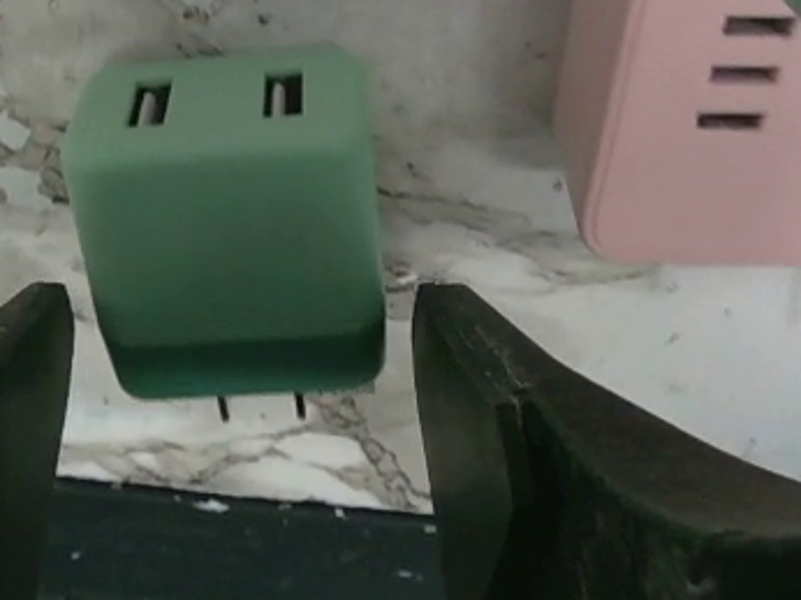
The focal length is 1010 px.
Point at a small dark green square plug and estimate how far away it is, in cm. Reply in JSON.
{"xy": [221, 144], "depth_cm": 12.6}
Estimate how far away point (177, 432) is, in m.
0.195
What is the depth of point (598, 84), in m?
0.123
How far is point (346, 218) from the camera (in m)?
0.130
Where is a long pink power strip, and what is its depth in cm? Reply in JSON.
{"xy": [744, 163], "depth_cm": 12.2}
